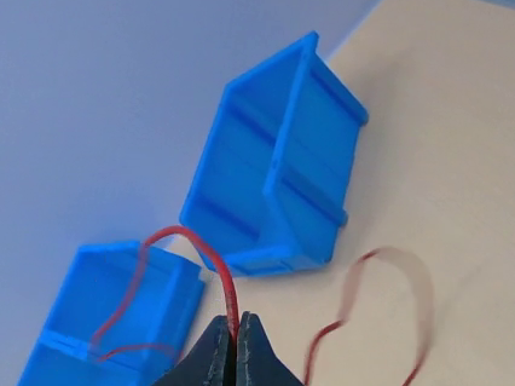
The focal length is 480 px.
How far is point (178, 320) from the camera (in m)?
0.61
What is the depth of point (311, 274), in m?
0.51
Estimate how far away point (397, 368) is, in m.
0.39
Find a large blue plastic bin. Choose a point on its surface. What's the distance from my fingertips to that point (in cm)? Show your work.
Where the fingertips would meet: pixel (236, 327), depth ~ 14.9 cm
Large blue plastic bin: pixel (266, 196), depth ~ 43.5 cm
Ahead = object depth - fingertip depth = 43.5 - 14.9 = 28.6 cm
Right of the fingertips ~ 1.7 cm
Down from the fingertips ~ -8.2 cm
Straight-line distance = sqrt(ahead**2 + right**2 + down**2) = sqrt(28.6**2 + 1.7**2 + (-8.2)**2) = 29.8 cm
